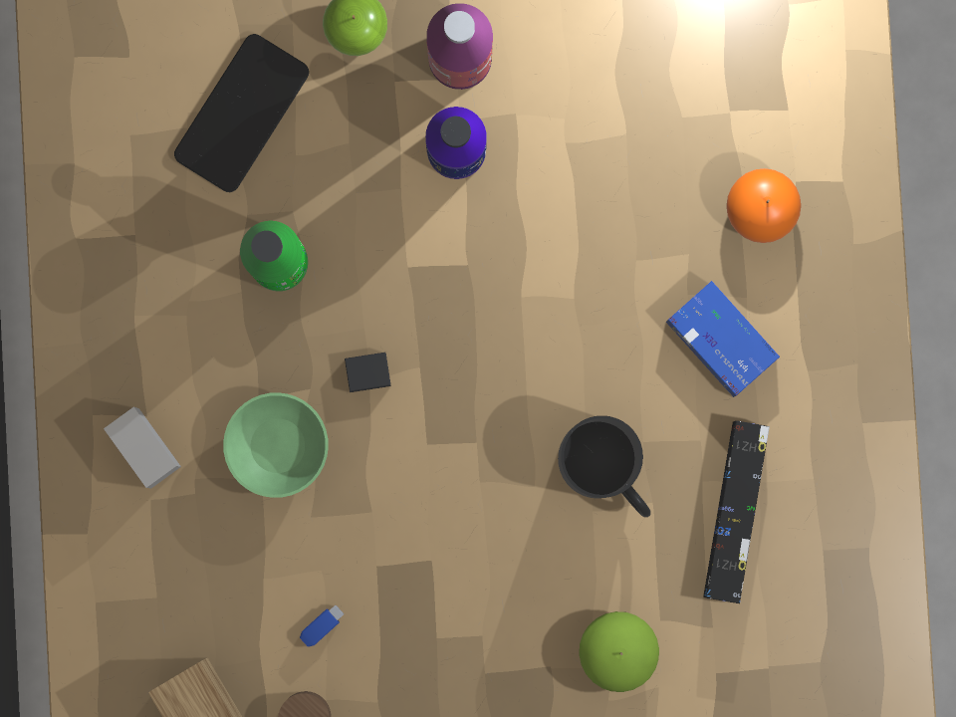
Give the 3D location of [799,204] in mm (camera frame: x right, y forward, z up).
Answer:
(329, 2857, 158)

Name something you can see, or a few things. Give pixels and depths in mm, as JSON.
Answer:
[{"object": "plug", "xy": [321, 626], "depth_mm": 2865}, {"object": "bowl", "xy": [275, 445], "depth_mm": 2888}]

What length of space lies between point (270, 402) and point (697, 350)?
0.443 meters

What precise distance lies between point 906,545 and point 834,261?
304 millimetres

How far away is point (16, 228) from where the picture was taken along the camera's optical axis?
141.72 inches

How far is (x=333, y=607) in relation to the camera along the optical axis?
2868mm

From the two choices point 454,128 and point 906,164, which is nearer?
point 454,128

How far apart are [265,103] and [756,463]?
2.071ft

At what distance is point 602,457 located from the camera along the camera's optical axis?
288.9 cm

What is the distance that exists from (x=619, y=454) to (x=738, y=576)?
6.93 inches

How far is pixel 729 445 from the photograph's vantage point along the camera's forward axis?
288.3cm

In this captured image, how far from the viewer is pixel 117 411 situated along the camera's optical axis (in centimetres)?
289.4

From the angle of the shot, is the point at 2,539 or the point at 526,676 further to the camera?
the point at 2,539

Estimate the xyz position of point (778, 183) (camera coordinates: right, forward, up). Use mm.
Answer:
(306, 2844, 178)

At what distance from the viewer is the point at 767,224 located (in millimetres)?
2842

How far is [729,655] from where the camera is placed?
9.453ft

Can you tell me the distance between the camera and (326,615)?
286.5 centimetres
